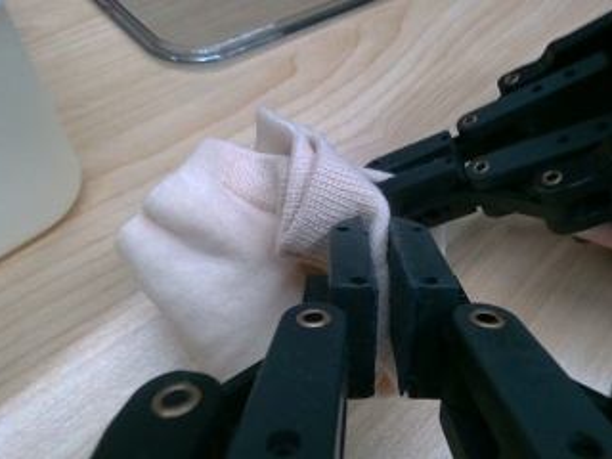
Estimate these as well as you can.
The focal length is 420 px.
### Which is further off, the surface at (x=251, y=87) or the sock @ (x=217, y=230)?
Comparing how far the surface at (x=251, y=87) and the sock @ (x=217, y=230) are from the camera, the farther is the surface at (x=251, y=87).

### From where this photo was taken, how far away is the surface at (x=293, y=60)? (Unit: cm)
From where the picture was taken, the surface at (x=293, y=60) is about 22.7 centimetres away.

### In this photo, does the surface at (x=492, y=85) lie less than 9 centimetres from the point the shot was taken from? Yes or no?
No.

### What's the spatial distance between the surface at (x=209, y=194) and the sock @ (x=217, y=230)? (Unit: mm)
distance from the surface at (x=209, y=194) to the sock @ (x=217, y=230) is roughly 11 millimetres

